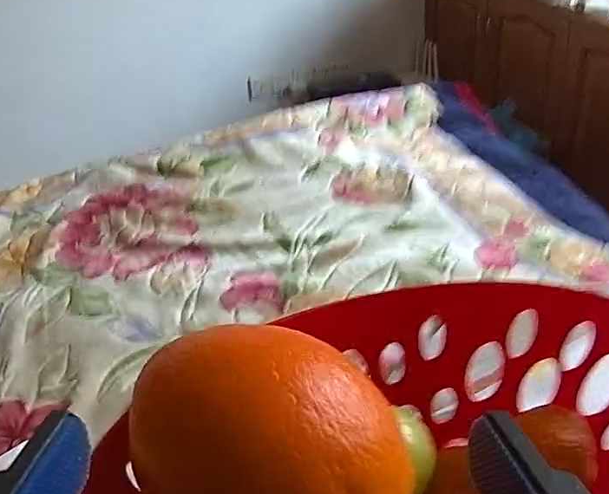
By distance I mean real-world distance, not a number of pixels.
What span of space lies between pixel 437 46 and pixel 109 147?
4.381 ft

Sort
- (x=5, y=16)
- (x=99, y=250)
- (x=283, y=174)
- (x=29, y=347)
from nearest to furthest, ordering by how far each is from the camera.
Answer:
(x=29, y=347)
(x=99, y=250)
(x=283, y=174)
(x=5, y=16)

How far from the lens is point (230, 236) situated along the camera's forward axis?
2.926ft

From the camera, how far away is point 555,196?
0.953 meters

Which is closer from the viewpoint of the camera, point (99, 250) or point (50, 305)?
point (50, 305)

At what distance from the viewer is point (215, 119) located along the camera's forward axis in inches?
76.84

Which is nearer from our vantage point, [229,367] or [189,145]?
[229,367]

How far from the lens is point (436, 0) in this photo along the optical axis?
188.1 centimetres

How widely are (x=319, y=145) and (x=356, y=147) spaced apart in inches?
3.12

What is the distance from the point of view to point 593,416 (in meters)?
0.202

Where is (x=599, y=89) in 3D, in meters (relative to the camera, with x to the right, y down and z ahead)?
(0.846, -0.457, 1.312)

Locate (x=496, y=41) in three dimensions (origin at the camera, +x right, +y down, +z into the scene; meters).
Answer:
(0.665, -0.714, 1.662)

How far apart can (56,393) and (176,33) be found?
56.78 inches

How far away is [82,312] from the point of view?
753 millimetres

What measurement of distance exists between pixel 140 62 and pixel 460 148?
1180 millimetres

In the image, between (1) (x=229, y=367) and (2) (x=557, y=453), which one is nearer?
(1) (x=229, y=367)

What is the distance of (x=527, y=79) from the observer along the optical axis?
5.221ft

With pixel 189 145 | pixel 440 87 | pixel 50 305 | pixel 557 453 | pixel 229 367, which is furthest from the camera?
pixel 440 87

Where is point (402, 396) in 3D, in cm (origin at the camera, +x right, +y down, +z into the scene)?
(4.5, 6.8, 23.5)

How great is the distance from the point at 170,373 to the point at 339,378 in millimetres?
47

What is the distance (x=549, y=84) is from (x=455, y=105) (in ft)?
1.628

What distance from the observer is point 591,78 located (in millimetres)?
1329

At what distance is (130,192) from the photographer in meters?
1.007
